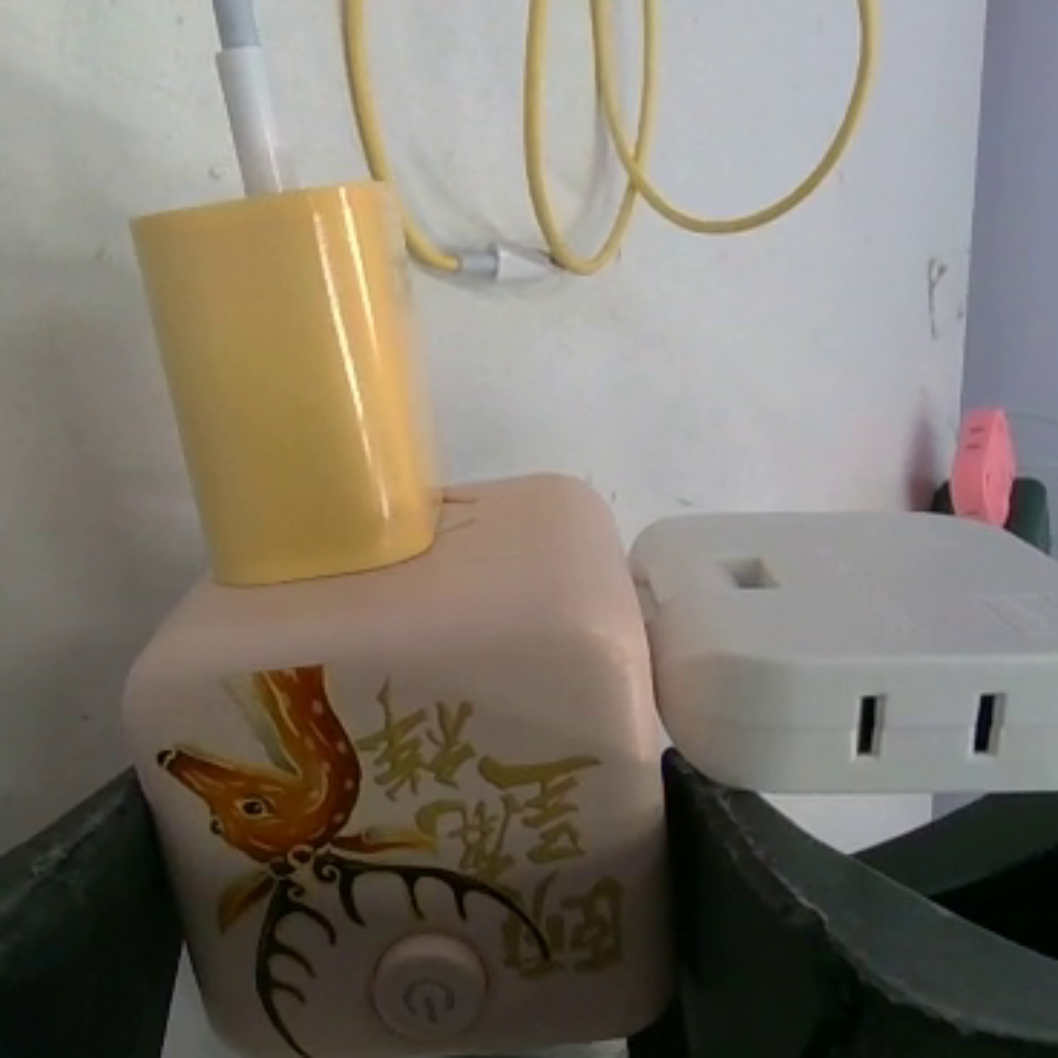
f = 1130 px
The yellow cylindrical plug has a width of 1.1 inches.
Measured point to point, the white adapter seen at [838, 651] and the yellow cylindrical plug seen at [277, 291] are 2.9 inches apart.
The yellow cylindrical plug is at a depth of 4.9 inches.
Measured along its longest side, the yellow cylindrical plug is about 1.7 inches.
